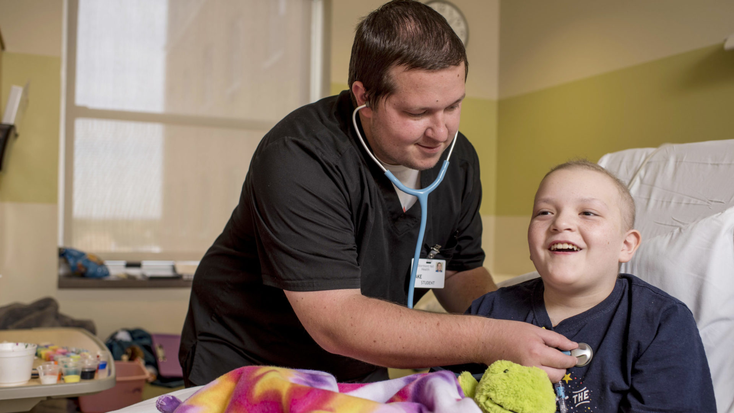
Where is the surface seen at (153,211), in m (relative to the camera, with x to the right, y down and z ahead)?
(-1.37, 0.03, 3.64)

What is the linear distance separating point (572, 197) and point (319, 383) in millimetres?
556

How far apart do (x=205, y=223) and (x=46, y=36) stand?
1425 mm

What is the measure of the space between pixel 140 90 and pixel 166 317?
1447mm

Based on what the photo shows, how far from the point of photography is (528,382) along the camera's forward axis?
0.77m

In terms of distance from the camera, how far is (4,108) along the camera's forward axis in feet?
10.4

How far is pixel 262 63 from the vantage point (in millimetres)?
3891

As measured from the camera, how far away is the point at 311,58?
4.04 metres

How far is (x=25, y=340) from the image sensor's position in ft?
6.84

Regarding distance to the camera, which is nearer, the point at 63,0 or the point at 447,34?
the point at 447,34

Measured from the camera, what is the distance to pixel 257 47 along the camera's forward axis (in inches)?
153

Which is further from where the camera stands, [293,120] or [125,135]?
[125,135]

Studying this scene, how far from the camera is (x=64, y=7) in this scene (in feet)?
11.0

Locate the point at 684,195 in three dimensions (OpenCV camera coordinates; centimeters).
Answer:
(72, -2, 129)

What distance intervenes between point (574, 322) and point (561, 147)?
9.36ft

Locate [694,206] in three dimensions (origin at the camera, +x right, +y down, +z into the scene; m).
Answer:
(0.72, 0.00, 1.25)

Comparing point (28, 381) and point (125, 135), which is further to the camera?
point (125, 135)

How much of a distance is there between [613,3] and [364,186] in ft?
9.01

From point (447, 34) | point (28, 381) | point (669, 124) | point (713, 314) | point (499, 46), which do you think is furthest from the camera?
point (499, 46)

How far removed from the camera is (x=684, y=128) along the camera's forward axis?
9.32 ft

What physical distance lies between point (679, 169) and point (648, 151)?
0.50ft

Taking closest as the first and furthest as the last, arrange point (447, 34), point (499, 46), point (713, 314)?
point (713, 314), point (447, 34), point (499, 46)

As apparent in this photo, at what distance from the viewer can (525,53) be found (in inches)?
158
